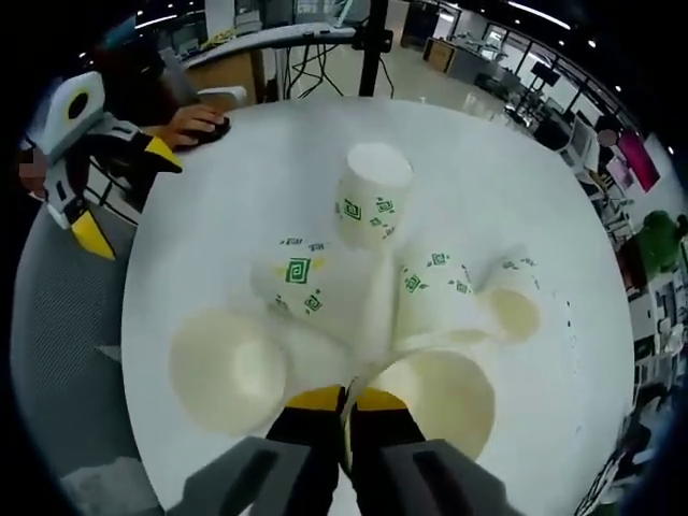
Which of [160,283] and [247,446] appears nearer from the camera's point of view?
[247,446]

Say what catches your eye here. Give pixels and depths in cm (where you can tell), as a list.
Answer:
- paper cups [367,269]: 14.0 cm
- mouth-up cup [435,403]

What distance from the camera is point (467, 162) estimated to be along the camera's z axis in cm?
30.5

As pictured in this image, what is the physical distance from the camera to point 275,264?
0.15m

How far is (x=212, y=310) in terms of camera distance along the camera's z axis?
0.18 metres

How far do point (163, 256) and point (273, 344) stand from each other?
168 mm

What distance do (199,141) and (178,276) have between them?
0.24m

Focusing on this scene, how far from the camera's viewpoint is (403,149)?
0.959 ft

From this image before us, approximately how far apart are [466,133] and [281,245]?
1.466 ft

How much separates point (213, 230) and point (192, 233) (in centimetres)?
2.8

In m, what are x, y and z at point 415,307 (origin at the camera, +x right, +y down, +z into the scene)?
(0.051, 0.023, 0.158)

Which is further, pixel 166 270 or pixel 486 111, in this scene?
pixel 486 111

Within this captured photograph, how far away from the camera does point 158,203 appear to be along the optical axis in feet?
0.73

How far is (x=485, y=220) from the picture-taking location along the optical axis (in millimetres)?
259

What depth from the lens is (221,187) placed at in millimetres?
237

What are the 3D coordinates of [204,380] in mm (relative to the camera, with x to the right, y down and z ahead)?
(-127, 94, 160)

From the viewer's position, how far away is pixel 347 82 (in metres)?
1.79

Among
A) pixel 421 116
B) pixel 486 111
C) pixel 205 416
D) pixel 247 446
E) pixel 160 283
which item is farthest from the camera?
pixel 486 111
